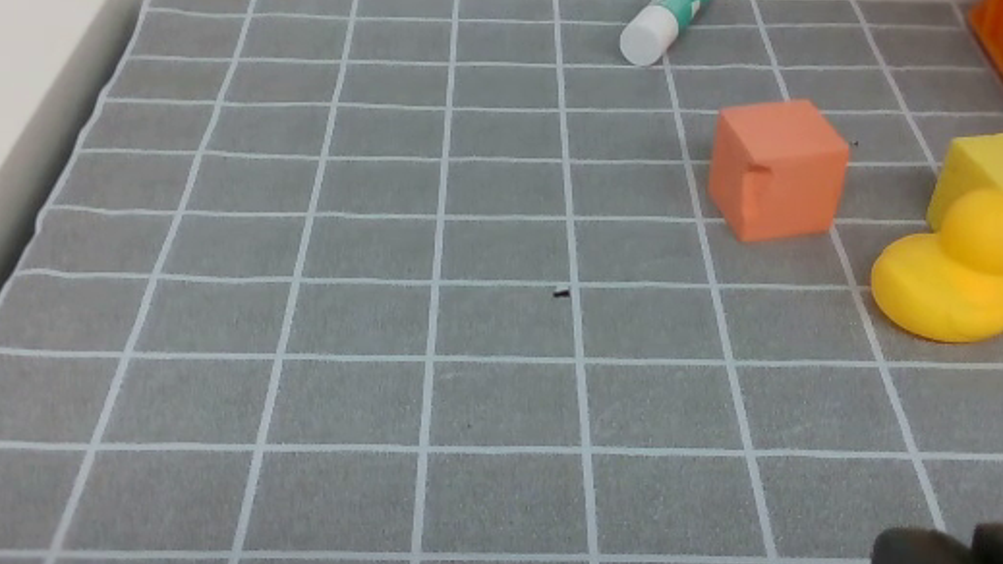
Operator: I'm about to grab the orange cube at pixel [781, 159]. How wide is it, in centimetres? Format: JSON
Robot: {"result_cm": 5.0}
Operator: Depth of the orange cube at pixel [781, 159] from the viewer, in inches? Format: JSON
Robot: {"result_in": 16.0}
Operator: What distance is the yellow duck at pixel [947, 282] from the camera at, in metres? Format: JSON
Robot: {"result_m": 0.382}
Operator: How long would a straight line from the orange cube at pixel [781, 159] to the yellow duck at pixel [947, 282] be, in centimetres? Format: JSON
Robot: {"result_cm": 7.0}
